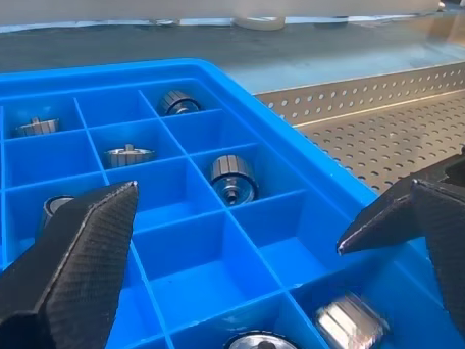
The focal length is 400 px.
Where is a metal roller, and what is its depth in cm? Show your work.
Position in the image: (174, 103)
Edge pixels: (159, 104), (194, 99)
Span in the image = sqrt((194 - 159)^2 + (104 - 99)^2) = 35 px
Actual span: about 3.0 cm
Distance from the camera = focal length * actual span / span in the image = 400 * 3.0 / 35 = 34.3 cm
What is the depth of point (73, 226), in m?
0.074
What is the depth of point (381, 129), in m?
0.403
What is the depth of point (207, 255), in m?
0.217
